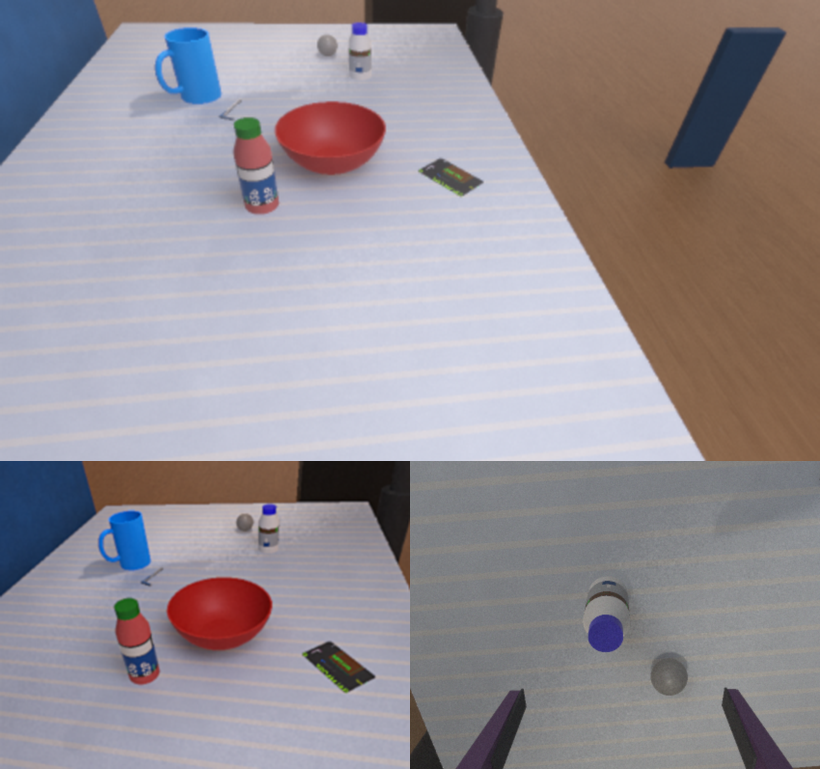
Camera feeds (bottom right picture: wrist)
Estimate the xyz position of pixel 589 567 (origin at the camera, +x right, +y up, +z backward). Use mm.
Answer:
(-27, 50, -364)

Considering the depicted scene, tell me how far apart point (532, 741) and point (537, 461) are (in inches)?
13.58

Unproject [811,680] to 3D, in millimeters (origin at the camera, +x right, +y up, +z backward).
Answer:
(248, -83, -424)

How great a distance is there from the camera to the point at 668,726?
17.94 inches

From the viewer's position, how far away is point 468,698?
436 millimetres

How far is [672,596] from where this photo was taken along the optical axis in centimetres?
37.8

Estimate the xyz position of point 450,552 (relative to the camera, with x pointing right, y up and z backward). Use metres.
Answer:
(-0.167, 0.064, -0.359)

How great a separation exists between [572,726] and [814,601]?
33.3cm

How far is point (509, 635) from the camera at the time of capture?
1.308 ft

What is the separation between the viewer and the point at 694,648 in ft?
1.330

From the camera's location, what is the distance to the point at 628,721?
0.452 m

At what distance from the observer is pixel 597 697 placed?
0.436 m

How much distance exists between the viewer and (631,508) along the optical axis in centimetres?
33.9

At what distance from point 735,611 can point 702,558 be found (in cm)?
7.5

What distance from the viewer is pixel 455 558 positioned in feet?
1.185
